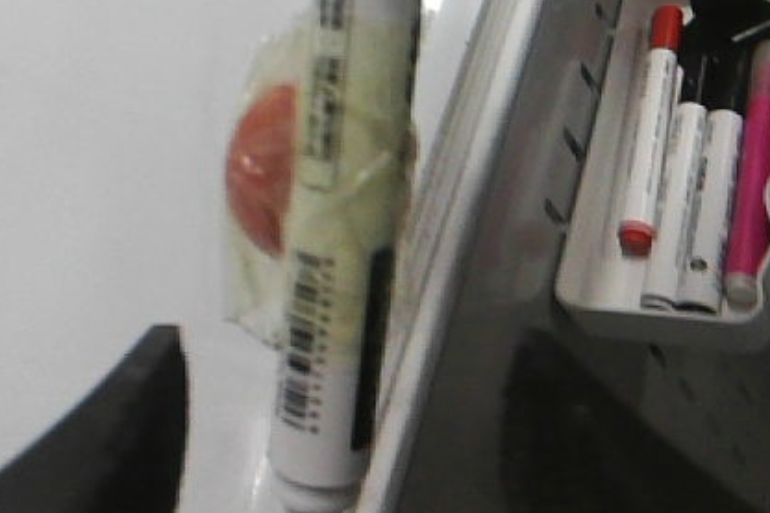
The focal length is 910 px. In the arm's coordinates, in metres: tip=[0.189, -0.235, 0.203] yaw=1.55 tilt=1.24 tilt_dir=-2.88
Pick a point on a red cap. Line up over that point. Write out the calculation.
Red cap: pixel (669, 15)
Where the gripper would land: (347, 394)
Error right in the picture: about 0.022 m
Error up in the picture: about 0.321 m
Picture right, in the arm's axes = (cos(yaw), sin(yaw)) = (cos(1.55), sin(1.55)) = (0.021, 1.000)
Picture up, in the arm's axes = (-sin(yaw), cos(yaw)) = (-1.000, 0.021)
Move = error right * picture right + error up * picture up = 0.022 * (0.021, 1.000) + 0.321 * (-1.000, 0.021) = (-0.321, 0.029) m
New position = tip + move = (0.189, -0.235) + (-0.321, 0.029) = (-0.132, -0.206) m
Distance to move = sqrt((-0.321)^2 + 0.029^2) = 0.322 m
Lined up before moving (within 0.02 m)? 0.322 >= 0.02, so no
